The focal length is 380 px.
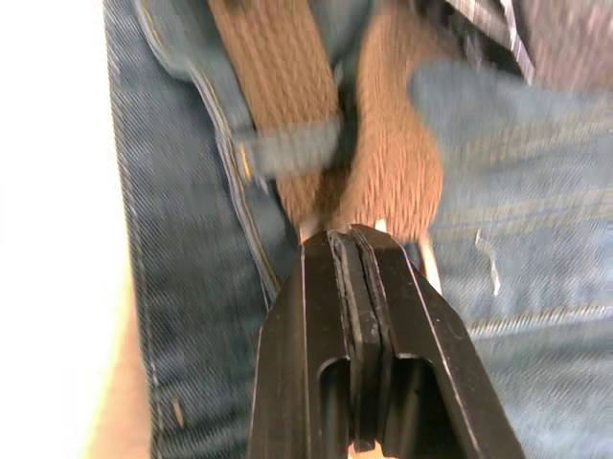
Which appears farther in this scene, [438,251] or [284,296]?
[438,251]

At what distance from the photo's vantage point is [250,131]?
111mm

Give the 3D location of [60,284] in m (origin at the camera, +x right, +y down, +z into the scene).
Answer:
(-0.077, 0.019, 0.116)

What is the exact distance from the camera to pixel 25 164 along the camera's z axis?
5.07 inches

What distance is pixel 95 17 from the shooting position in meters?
0.15

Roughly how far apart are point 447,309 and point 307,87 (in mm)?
80

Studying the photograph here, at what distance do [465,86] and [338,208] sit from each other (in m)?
0.08

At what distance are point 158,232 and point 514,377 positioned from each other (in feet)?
0.38

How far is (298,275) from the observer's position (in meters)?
0.07

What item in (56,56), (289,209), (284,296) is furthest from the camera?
(56,56)

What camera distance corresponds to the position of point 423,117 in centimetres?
12.9

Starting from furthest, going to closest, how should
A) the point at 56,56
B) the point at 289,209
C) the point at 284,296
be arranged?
1. the point at 56,56
2. the point at 289,209
3. the point at 284,296

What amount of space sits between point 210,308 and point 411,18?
0.12 meters

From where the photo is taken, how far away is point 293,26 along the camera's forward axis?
0.392 feet

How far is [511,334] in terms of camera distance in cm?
10.9

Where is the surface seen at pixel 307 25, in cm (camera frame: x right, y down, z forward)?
(0.0, -6.4, 12.0)

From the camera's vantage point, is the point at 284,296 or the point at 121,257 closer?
the point at 284,296

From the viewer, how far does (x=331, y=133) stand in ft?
0.37

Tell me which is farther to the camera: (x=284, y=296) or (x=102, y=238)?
(x=102, y=238)

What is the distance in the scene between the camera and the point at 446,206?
0.12 meters

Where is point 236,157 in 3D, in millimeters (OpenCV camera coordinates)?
(-21, -20, 111)

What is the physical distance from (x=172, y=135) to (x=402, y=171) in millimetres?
77
